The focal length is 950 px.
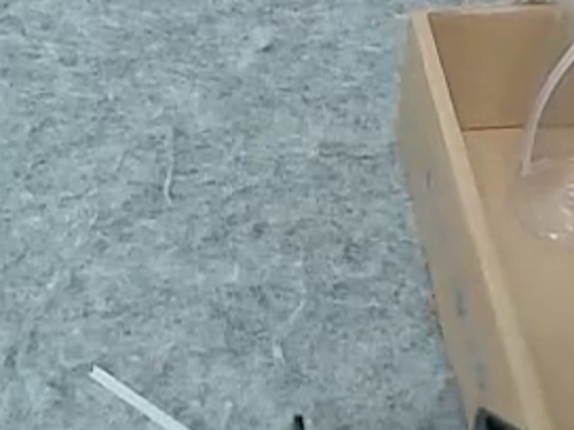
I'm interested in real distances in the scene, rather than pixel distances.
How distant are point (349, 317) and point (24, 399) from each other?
0.346ft

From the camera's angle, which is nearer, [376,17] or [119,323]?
[119,323]

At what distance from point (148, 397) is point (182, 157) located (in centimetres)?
10.1

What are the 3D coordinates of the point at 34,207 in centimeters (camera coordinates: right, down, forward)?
(-8.8, -0.2, 35.5)

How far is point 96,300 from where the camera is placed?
0.330 metres

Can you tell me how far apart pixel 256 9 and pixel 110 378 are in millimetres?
190

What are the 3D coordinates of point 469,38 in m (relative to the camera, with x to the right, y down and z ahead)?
(0.070, -0.067, 0.365)

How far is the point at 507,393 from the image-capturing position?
25.8 cm

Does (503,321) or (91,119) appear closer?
(503,321)

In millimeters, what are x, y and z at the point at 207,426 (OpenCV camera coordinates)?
(-25, 67, 300)

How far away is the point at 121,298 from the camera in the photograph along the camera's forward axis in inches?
13.00

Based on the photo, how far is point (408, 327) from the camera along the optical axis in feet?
1.044

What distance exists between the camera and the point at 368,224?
344mm

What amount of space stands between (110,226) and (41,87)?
0.258ft

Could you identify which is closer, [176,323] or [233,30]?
[176,323]

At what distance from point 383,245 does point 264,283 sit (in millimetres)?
44

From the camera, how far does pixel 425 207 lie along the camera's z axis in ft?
1.141

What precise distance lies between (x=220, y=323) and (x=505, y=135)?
0.154 meters

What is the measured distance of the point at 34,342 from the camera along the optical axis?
0.321 meters

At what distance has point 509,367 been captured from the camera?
0.255 meters

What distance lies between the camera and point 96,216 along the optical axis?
1.155ft
